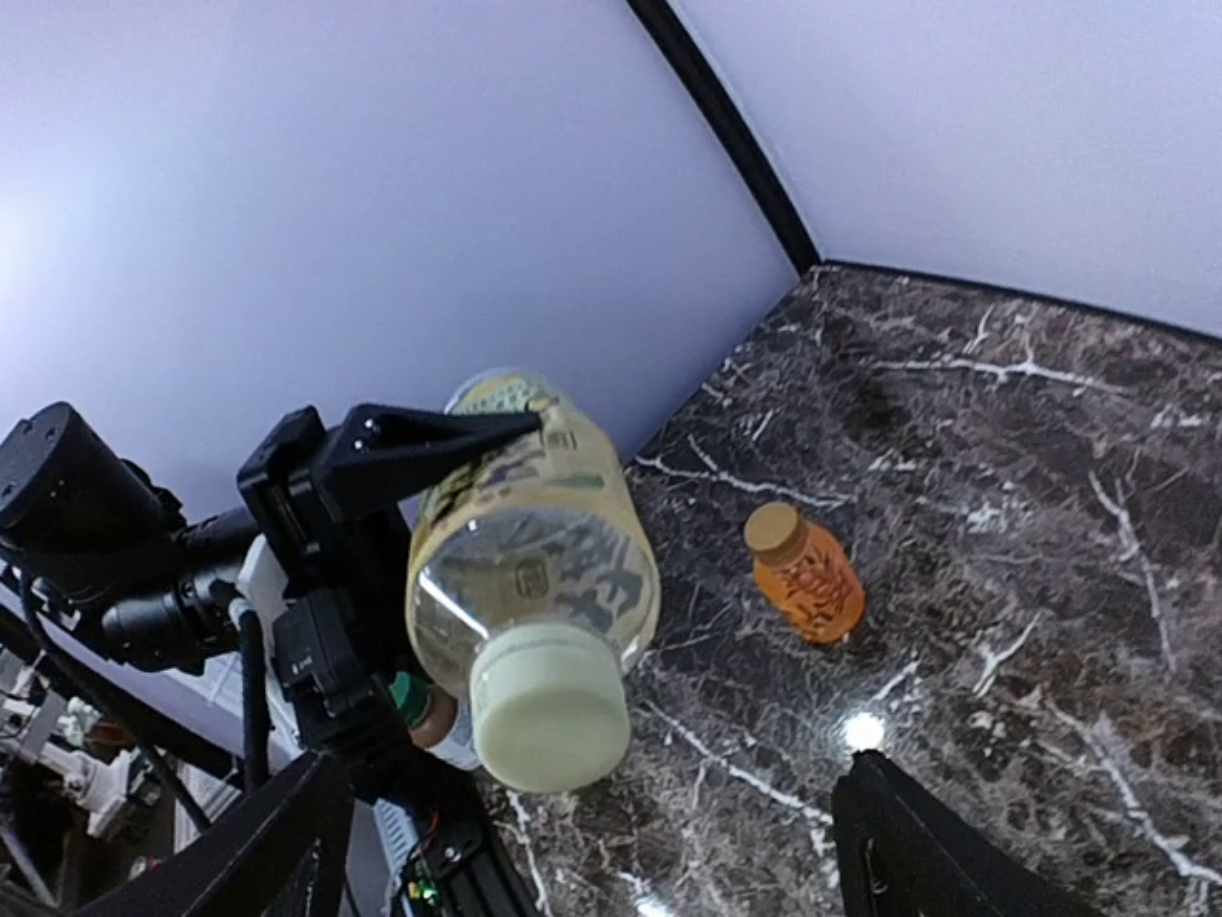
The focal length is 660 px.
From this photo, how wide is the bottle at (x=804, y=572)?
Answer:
60 mm
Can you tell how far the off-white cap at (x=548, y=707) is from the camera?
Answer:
113 mm
